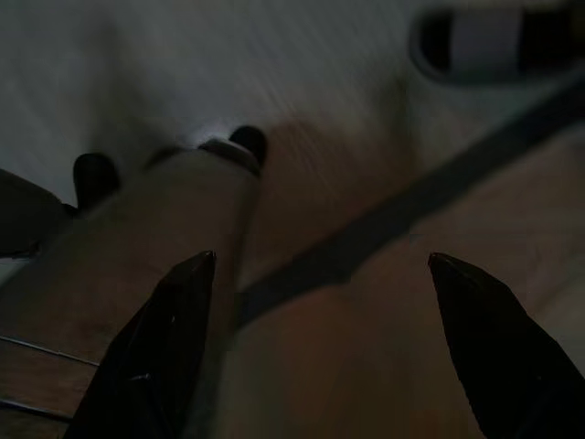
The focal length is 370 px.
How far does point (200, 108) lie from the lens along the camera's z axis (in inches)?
22.31

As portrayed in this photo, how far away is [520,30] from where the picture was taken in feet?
1.544

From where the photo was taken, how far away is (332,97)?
556 millimetres

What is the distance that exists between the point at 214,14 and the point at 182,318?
553 millimetres

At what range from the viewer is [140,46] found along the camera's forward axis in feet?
1.778

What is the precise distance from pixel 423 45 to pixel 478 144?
0.159m

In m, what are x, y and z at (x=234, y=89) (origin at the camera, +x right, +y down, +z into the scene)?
(-0.088, -0.189, 0.557)

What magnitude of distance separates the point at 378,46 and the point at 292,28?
0.128 meters

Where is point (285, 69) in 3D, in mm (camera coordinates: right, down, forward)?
(-10, -216, 550)

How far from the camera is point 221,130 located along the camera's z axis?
57.7cm

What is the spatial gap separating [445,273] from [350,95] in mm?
493

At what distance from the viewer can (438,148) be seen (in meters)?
0.545

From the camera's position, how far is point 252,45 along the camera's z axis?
1.780 feet

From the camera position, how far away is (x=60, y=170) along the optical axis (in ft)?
2.011

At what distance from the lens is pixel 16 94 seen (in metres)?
0.584

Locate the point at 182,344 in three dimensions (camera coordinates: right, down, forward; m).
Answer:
(-0.024, 0.029, 0.082)

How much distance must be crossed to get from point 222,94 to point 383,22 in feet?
0.836

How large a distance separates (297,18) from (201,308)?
53.3 centimetres
